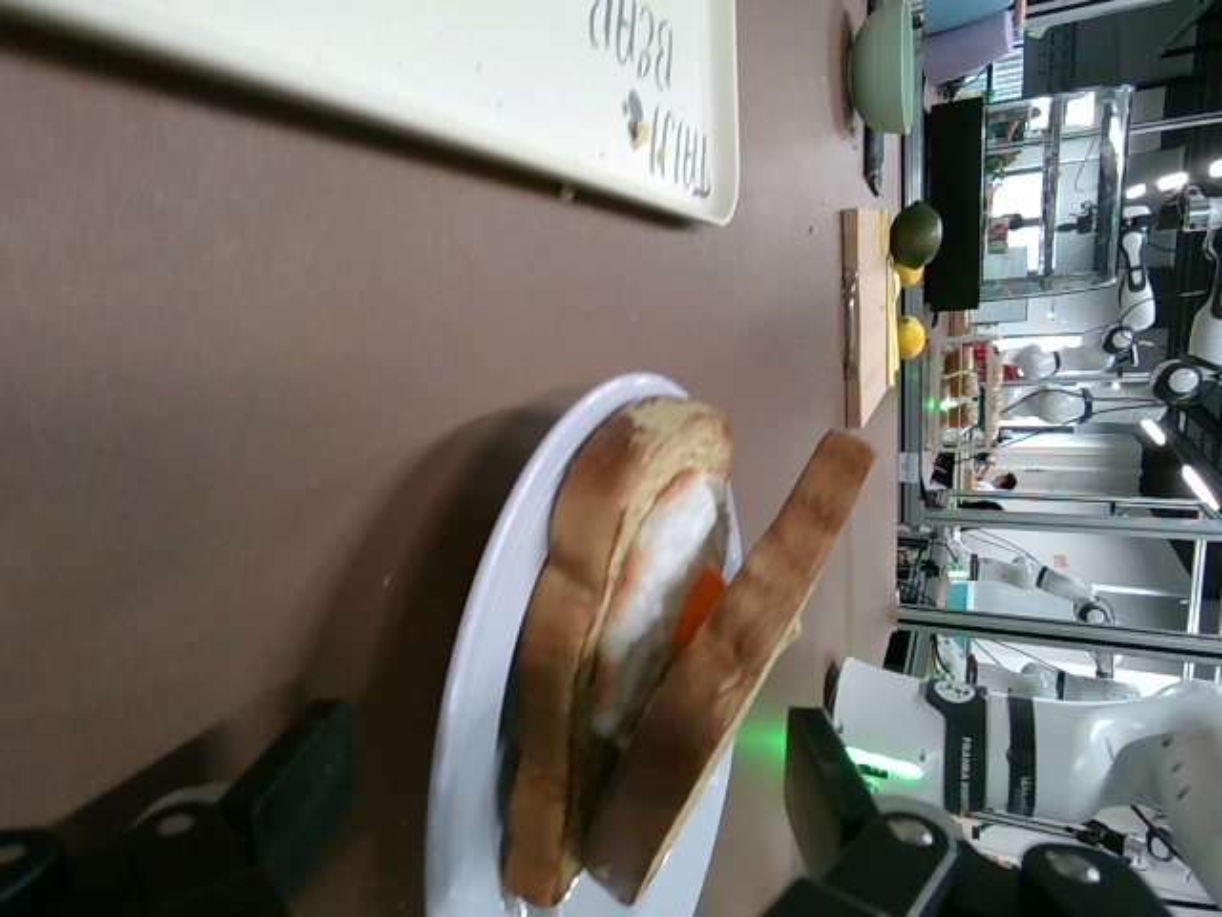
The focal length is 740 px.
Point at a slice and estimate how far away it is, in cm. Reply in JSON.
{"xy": [638, 486], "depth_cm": 19.8}
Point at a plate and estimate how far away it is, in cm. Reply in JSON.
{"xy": [468, 788], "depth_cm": 16.6}
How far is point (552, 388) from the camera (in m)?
0.25
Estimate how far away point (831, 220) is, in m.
0.71
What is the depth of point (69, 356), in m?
0.12
